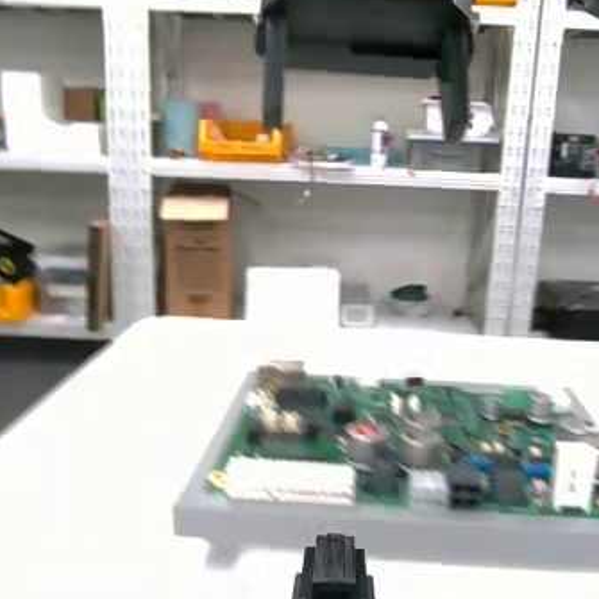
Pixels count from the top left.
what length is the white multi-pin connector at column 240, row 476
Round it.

Lengthwise, the white multi-pin connector at column 240, row 476 comes in at around 6cm.

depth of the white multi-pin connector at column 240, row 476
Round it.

The estimated depth of the white multi-pin connector at column 240, row 476 from the camera is 30cm.

